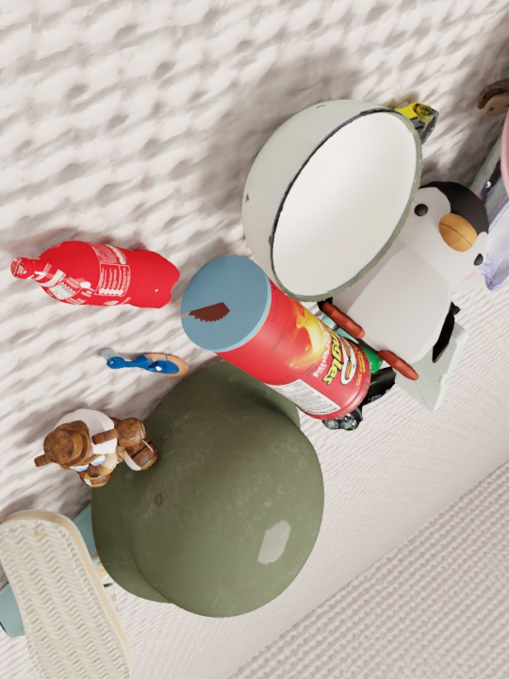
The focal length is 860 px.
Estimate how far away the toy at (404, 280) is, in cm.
86.7
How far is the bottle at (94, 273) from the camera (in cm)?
57.8
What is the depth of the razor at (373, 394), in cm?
120.0
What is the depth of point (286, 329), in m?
0.73
